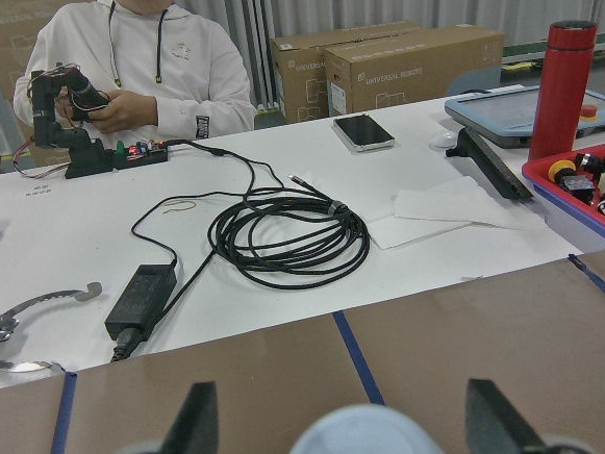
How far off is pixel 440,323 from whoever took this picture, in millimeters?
approximately 425 millimeters
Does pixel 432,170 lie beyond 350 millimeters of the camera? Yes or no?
yes
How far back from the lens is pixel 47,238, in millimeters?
approximately 754 millimeters
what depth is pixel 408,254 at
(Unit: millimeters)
approximately 634 millimeters
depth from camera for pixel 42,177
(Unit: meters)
approximately 0.951 meters
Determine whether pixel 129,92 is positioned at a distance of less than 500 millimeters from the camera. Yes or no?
no
